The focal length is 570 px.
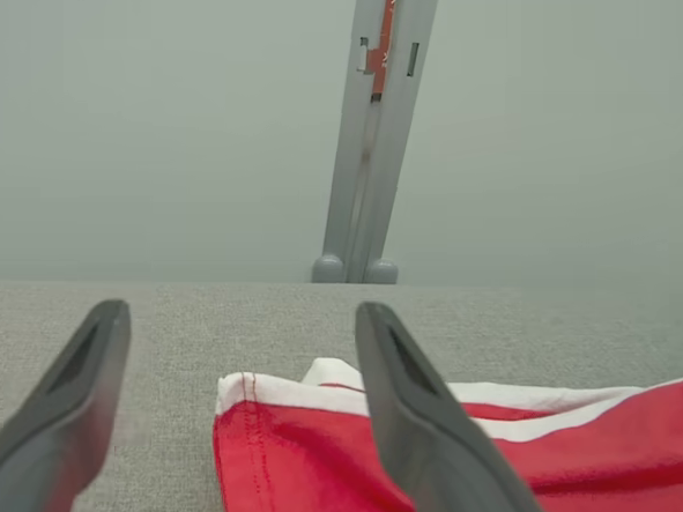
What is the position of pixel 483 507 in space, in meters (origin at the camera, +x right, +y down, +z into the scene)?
(0.016, 0.029, 0.069)

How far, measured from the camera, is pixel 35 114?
57.3 centimetres

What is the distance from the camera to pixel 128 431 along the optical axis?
24.9 centimetres

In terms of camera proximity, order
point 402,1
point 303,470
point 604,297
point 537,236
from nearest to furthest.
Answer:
point 303,470 → point 604,297 → point 402,1 → point 537,236

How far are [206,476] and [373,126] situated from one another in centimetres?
50.7

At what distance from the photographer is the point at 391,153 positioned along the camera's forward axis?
68.6 cm

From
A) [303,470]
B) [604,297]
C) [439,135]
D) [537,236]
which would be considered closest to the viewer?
[303,470]

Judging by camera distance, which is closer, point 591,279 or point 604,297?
point 604,297

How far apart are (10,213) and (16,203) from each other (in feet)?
0.046

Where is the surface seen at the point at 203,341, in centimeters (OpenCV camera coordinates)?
(-8.0, 5.0, 32.4)

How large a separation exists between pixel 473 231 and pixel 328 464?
1.856 feet

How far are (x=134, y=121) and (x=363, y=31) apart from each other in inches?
10.26

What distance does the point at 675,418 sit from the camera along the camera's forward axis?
0.250 m

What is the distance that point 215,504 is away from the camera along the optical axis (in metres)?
0.224

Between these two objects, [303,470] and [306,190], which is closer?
[303,470]

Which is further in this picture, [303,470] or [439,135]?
[439,135]

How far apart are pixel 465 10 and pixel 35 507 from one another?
2.142 ft

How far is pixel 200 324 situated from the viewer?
1.127ft

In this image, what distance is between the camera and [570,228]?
781 millimetres

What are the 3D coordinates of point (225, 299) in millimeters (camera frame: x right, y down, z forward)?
(-78, 29, 379)

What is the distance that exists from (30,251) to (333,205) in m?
0.375

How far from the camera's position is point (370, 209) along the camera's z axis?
28.13 inches

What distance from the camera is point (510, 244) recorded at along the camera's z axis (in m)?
0.774
